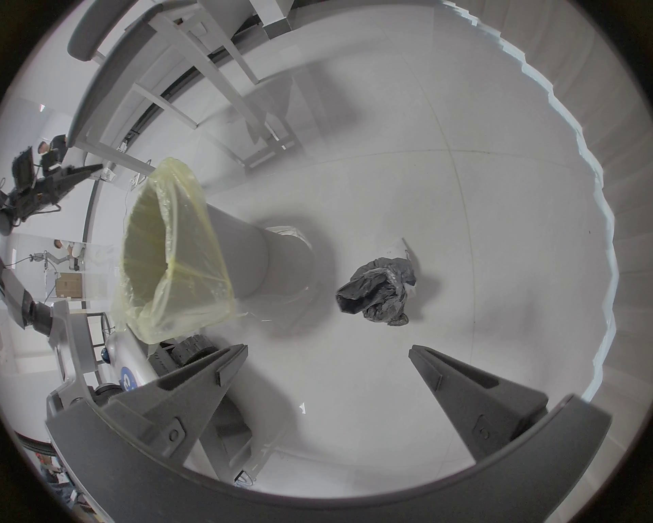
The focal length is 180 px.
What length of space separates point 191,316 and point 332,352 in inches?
10.49

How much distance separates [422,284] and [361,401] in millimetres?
281

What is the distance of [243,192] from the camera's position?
429mm

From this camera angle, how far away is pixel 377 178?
1.112 feet

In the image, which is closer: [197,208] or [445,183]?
[197,208]

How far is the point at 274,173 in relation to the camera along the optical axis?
40.7cm

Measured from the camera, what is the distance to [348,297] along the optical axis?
0.166 meters

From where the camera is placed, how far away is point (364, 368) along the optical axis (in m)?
0.319

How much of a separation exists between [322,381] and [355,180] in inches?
17.17

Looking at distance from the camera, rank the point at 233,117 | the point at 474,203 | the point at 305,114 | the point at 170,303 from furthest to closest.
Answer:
the point at 233,117 > the point at 305,114 > the point at 474,203 > the point at 170,303

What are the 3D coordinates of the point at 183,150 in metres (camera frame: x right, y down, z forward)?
(-0.619, -0.487, 0.554)

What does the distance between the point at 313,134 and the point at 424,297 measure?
0.453 m

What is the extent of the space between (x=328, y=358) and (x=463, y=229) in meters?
0.375

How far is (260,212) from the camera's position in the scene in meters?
0.408

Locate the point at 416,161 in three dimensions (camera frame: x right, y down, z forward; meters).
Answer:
(0.193, -0.215, 0.318)

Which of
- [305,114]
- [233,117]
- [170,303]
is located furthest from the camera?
[233,117]

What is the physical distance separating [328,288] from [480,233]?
330mm

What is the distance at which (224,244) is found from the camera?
0.819ft

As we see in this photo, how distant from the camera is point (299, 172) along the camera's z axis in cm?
38.8

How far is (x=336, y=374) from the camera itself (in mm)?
332

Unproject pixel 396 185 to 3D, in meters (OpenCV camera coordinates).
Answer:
(0.144, -0.157, 0.328)

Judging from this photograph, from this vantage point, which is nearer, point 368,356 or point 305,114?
point 368,356

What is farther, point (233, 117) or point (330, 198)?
point (233, 117)
